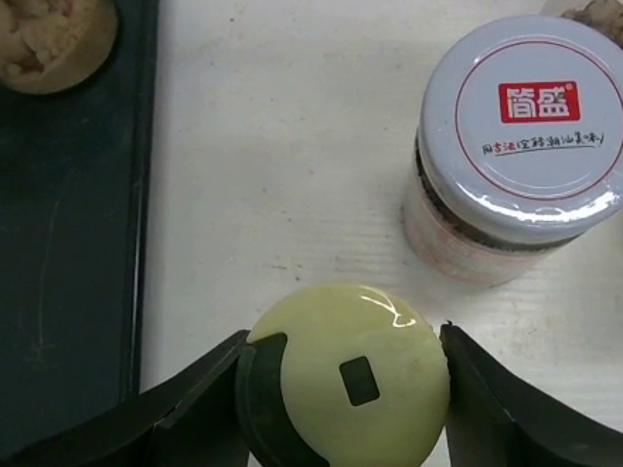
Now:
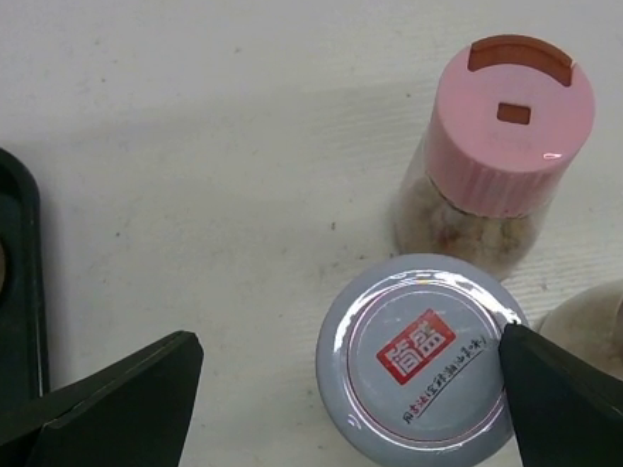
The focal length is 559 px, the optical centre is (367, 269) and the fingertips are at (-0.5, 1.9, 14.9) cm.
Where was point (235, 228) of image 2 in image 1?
[352, 34]
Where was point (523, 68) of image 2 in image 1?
out of view
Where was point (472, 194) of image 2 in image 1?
out of view
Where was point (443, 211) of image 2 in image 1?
[599, 17]
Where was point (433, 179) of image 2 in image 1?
out of view
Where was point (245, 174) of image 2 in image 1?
out of view
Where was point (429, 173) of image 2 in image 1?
out of view
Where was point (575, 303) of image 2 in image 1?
out of view
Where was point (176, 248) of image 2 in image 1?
[289, 43]
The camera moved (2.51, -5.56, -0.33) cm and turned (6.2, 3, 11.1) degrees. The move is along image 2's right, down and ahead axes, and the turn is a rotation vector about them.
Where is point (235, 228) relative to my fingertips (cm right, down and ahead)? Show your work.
Match in image 1: (352, 34)
Lens distortion: small
Corrected for the turn = (352, 34) rotated by (-6.2, -3, -11.1) degrees = (286, 111)
Parallax in y = 111 − 228 = -117 px
Pixels from centre = 111 − 269 = -158 px
Depth = (focal length × move down − pixels from centre × move ahead) / parallax = (559 × (-5.56) − (-158) × (-0.33)) / (-117) = (-3108.04 − 52.14) / (-117) = -3160.18 / (-117) = 27.0 cm
Right of the camera = (x − centre x) × depth / focal length = (235 − 367) × 27.0 / 559 = -6.4 cm
Down from the camera = (y − centre y) × depth / focal length = (228 − 269) × 27.0 / 559 = -2.0 cm
Offset = (right, down, depth) − fingertips = (-6.4, -2.0, 27.0) − (-0.5, 1.9, 14.9) = (-5.9, -3.9, 12.1) cm
Between the fingers? no
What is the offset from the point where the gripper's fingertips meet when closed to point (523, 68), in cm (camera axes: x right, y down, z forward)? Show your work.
Match in image 1: out of view, so can't triangulate
Estimated depth ≈ 16.5 cm
Right of the camera = (x − centre x) × depth / focal length = (523 − 367) × 16.5 / 559 = 4.6 cm
Down from the camera = (y − centre y) × depth / focal length = (68 − 269) × 16.5 / 559 = -5.9 cm
Offset = (right, down, depth) − fingertips = (4.6, -5.9, 16.5) − (-0.5, 1.9, 14.9) = (5.1, -7.8, 1.6) cm
Between the fingers? no
